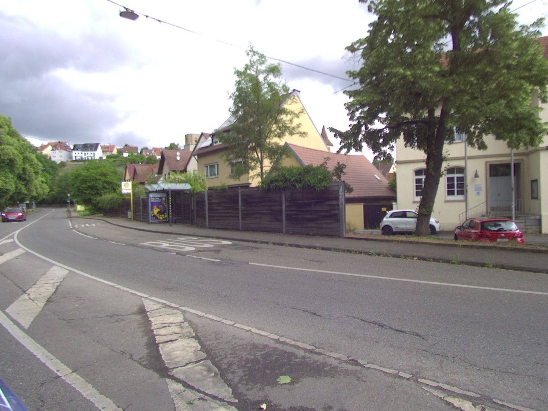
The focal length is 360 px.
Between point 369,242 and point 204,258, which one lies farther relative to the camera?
point 369,242

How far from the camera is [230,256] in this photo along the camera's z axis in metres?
10.8

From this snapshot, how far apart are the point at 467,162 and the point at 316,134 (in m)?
21.1

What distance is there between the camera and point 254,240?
13.7 metres

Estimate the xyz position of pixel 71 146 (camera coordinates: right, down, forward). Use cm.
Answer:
(-1993, -565, 3574)

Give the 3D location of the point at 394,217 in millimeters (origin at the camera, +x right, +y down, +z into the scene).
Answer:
(7565, 693, 22435)

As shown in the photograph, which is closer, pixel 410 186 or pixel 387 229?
pixel 387 229

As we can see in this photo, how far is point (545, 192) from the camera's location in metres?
19.3

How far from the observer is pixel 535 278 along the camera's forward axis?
268 inches

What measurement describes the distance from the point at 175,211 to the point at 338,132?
1502cm

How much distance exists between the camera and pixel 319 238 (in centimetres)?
1355

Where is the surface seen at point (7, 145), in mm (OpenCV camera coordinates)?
(-37908, -8258, 51844)

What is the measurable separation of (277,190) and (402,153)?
1288 centimetres

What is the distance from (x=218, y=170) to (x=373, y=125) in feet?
76.2

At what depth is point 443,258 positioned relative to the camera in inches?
339

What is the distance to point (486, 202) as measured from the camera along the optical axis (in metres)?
22.6

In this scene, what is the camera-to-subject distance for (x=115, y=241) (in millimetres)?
16993

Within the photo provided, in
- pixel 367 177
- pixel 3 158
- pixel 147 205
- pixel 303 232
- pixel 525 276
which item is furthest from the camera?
pixel 3 158

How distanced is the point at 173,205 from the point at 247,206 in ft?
37.5

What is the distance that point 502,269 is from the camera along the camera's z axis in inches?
300

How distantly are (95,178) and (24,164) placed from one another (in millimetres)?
15902

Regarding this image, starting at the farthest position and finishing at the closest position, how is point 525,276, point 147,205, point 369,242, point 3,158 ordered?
1. point 3,158
2. point 147,205
3. point 369,242
4. point 525,276

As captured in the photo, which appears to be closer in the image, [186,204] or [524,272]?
[524,272]
